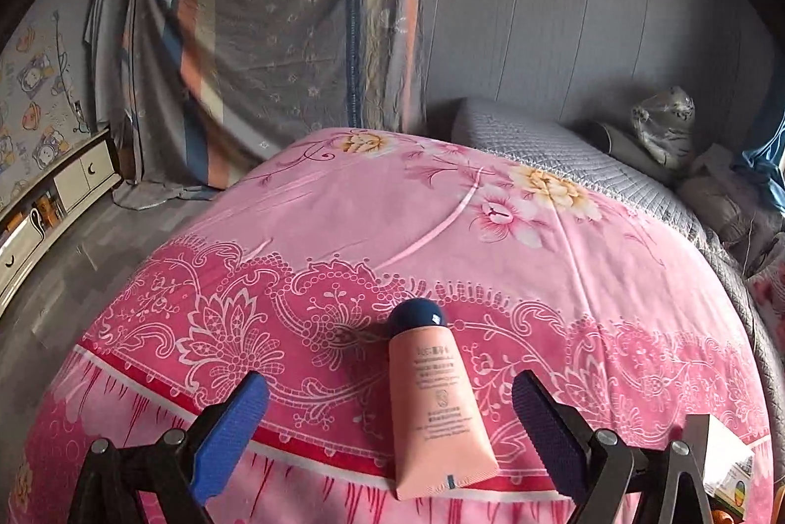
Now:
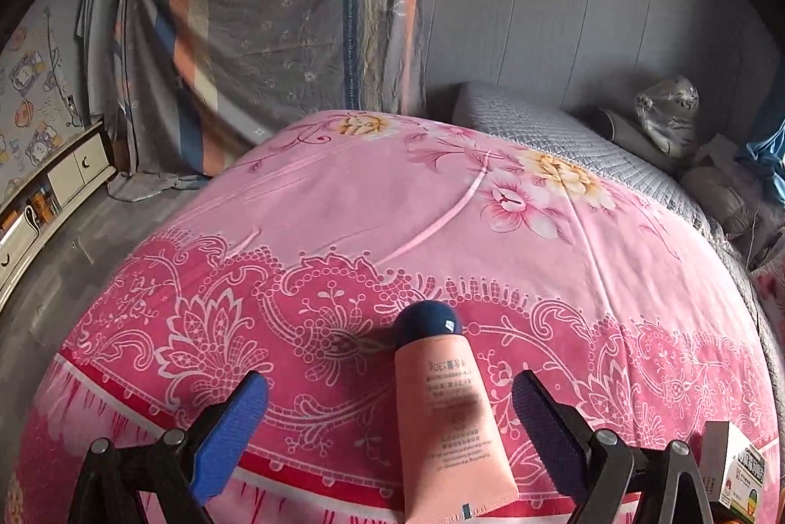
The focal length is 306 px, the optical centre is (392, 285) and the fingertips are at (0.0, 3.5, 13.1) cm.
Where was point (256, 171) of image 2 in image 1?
[266, 185]
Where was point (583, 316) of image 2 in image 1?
[561, 316]
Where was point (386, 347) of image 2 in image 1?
[382, 339]
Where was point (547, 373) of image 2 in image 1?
[526, 365]
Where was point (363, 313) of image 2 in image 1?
[362, 311]
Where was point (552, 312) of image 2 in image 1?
[531, 312]
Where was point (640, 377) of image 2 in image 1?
[617, 371]
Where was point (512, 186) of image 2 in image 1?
[501, 200]
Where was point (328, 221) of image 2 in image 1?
[331, 231]
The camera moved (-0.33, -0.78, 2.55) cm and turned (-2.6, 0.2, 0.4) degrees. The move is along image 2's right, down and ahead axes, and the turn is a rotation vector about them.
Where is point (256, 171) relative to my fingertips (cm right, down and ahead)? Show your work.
Match in image 1: (266, 185)
Lens distortion: too large to triangulate
Depth ≈ 25.8 cm
Right of the camera ≈ -13.0 cm
Down from the camera ≈ -11.0 cm
From the fingertips = (right, down, depth) − fingertips = (-13.0, -11.0, 25.8) − (0.0, 3.5, 13.1) = (-13.0, -14.5, 12.7) cm
If I closed now, would that point be between the fingertips? no
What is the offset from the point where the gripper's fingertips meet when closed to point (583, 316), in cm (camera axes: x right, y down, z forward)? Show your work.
Match in image 1: (561, 316)
Lens distortion: too large to triangulate
Depth ≈ 17.2 cm
Right of the camera ≈ 12.6 cm
Down from the camera ≈ 2.0 cm
From the fingertips = (right, down, depth) − fingertips = (12.6, 2.0, 17.2) − (0.0, 3.5, 13.1) = (12.6, -1.5, 4.1) cm
If I closed now, would that point be between the fingertips? no
